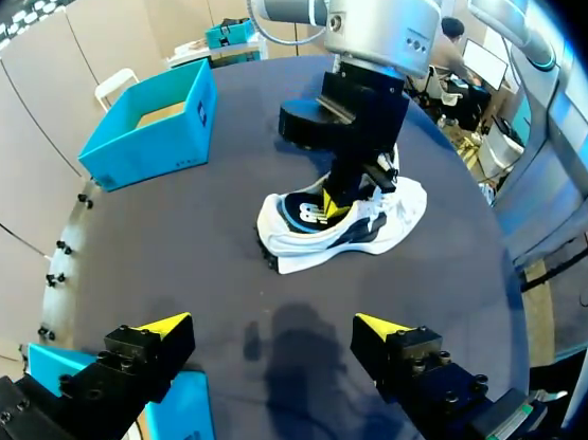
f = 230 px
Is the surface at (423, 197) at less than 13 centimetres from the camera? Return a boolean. False
